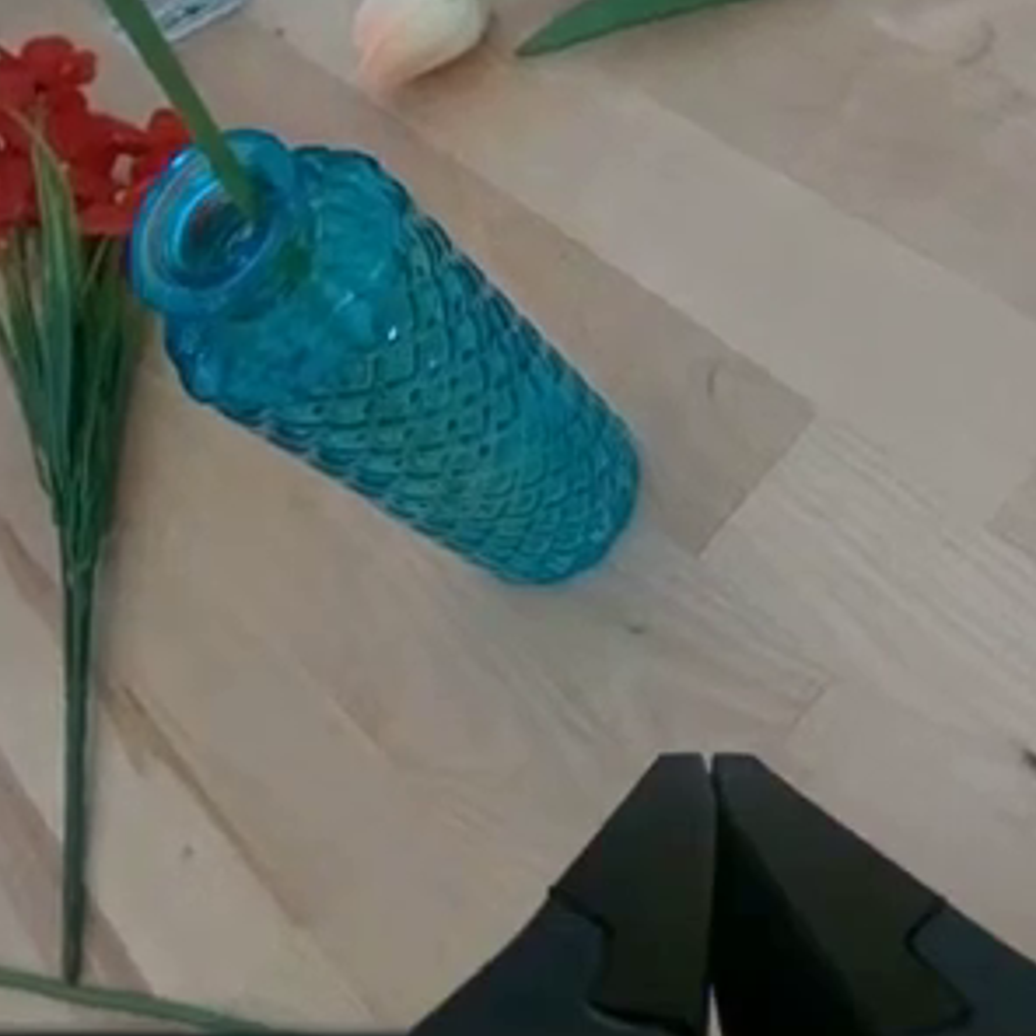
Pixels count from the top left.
[INFO] the teal vase camera range (centimeters): 19.4
[INFO] the teal vase width across (centimeters): 5.0
